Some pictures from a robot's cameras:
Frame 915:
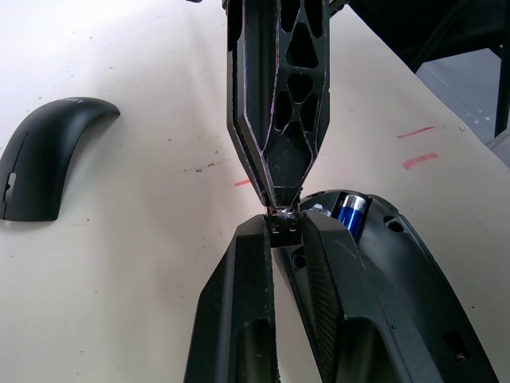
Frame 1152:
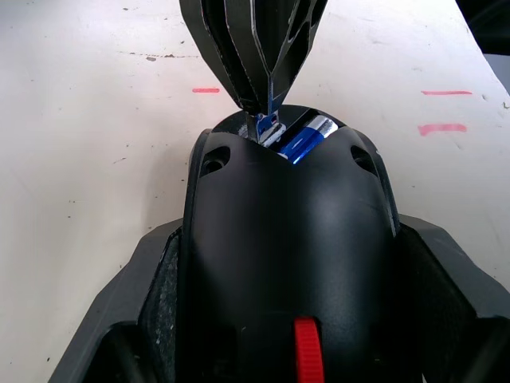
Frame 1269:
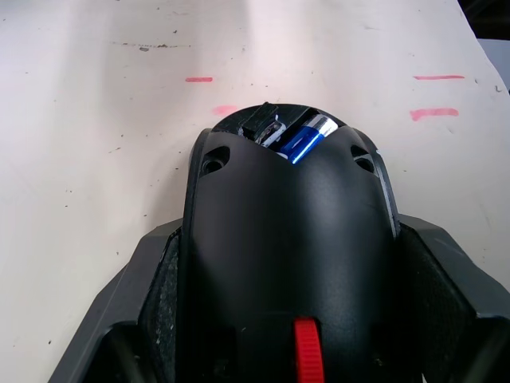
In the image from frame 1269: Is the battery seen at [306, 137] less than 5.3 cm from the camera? No
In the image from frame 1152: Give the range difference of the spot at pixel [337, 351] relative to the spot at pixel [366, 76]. -7.6 cm
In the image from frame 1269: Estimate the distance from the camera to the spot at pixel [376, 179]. 9.1 cm
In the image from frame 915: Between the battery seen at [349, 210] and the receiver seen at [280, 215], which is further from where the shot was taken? The battery
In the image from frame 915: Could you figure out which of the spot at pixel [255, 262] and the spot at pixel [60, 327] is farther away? The spot at pixel [60, 327]
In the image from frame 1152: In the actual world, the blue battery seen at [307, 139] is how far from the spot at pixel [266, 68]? 2.7 cm
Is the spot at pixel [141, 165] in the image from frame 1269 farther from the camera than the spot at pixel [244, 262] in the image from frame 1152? Yes
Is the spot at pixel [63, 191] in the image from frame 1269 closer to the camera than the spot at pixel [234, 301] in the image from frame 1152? No
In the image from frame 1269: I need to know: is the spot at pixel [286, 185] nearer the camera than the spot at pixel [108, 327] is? No
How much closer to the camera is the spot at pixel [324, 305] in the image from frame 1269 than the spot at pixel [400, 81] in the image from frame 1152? 7.3 cm
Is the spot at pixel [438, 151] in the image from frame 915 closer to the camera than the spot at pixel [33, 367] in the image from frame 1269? No
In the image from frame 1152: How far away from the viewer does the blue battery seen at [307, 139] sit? 9.2 cm
